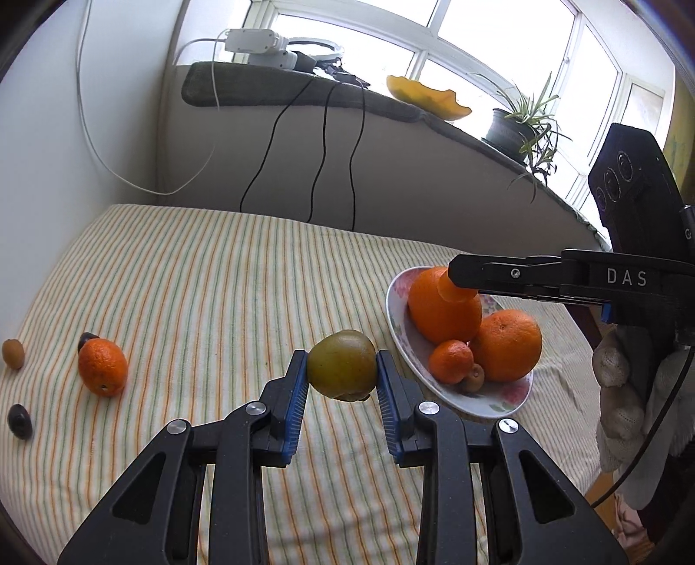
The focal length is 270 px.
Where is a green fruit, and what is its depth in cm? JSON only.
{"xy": [342, 365], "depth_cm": 10.6}
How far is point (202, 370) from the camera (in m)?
0.164
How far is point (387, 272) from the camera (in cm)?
31.6
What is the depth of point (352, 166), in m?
0.449
